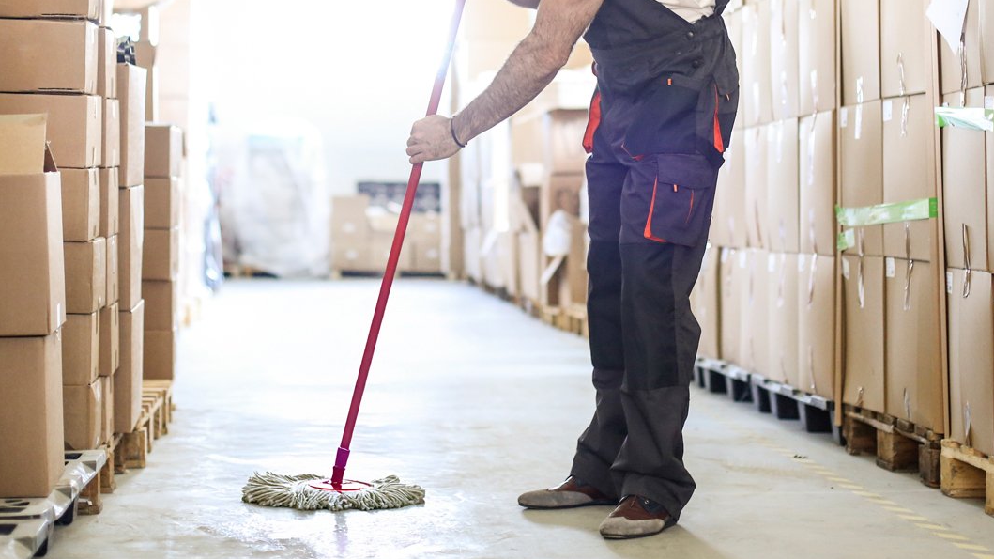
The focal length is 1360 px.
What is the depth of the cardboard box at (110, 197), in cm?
370.1
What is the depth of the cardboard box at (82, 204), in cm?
338.9
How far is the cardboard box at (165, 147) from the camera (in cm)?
480.5
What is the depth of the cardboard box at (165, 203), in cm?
484.4
